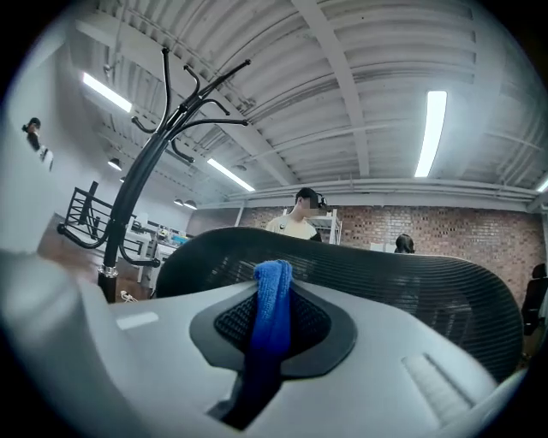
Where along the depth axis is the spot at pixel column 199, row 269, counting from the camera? 12.3 cm
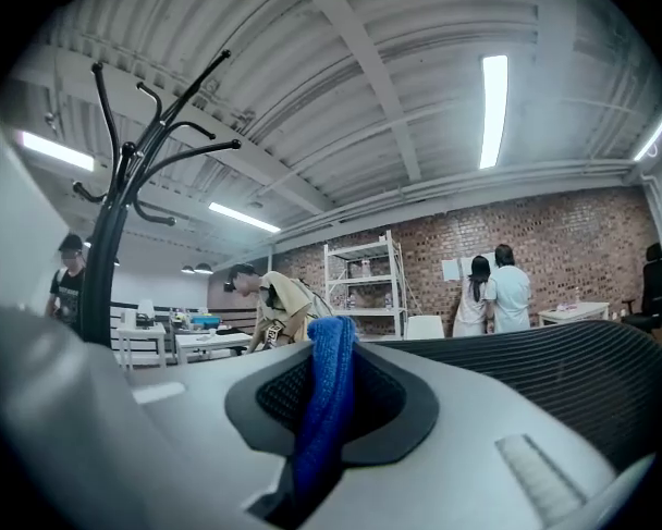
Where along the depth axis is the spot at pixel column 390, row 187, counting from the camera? 255.7 cm
